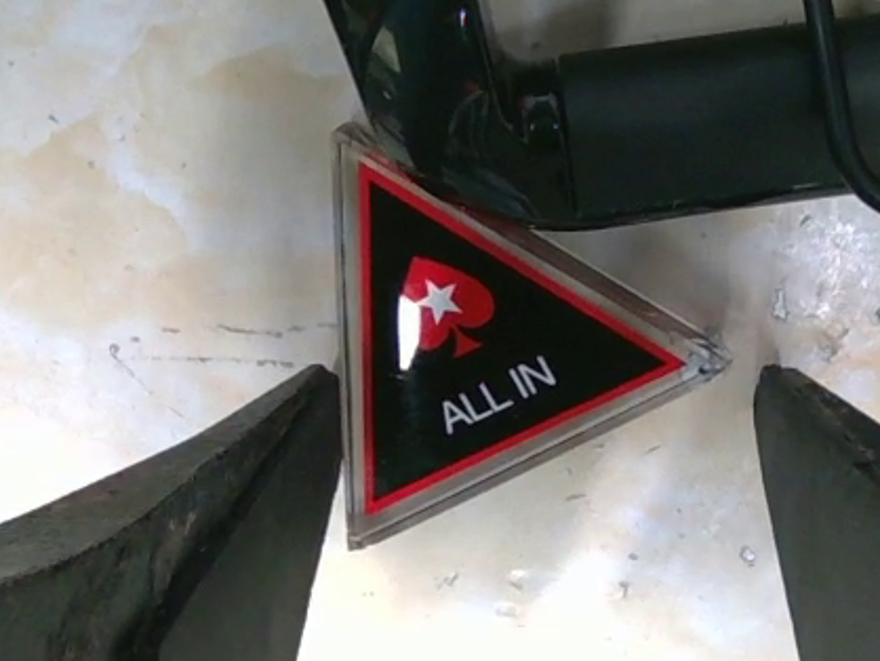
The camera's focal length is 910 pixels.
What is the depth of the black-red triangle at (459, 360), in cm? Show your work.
Actual size ≈ 4.8 cm
Endpoints: (364, 512), (524, 259)
Size in pixels = sqrt((524 - 364)^2 + (512 - 259)^2) = 299 px
Depth = focal length * actual size / size in pixels = 910 * 4.8 / 299 = 14.6 cm
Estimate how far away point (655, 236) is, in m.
0.14
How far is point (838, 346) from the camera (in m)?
0.15
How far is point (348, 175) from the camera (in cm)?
13.6
